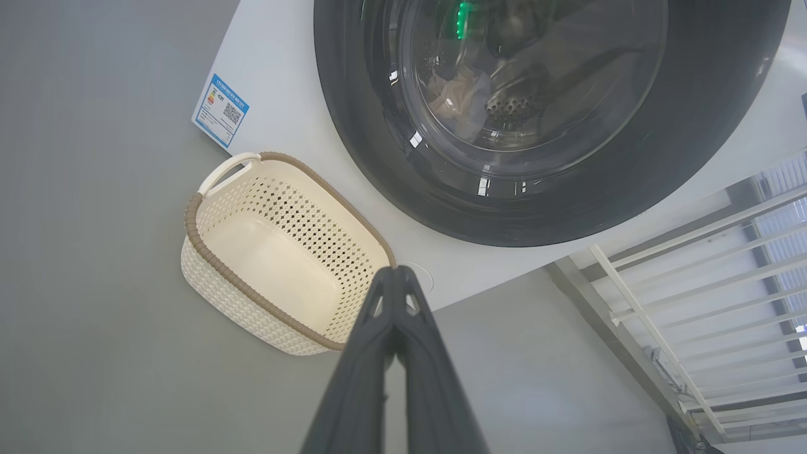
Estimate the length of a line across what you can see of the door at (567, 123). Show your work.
True size ≈ 44.0 cm
Edges: (333, 123), (737, 123)
Size in the image = 737 - 333 = 404 px
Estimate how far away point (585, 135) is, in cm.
37.1
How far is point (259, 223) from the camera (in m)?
0.527
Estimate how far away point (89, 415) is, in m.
0.280
